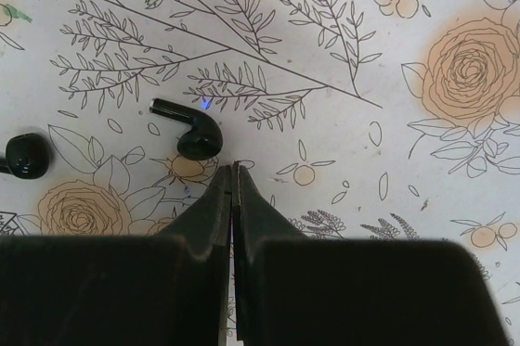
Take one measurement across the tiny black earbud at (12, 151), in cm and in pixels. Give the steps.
True size ≈ 1.4 cm
Edges: (12, 138), (12, 173)
Apparent size = 173 - 138 = 35 px
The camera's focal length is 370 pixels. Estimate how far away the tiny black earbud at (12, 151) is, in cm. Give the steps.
Distance = focal length × true size / apparent size = 370 × 1.4 / 35 = 14.8 cm
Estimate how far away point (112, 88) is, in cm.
14.1
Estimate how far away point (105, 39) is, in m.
0.136
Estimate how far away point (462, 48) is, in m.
0.138
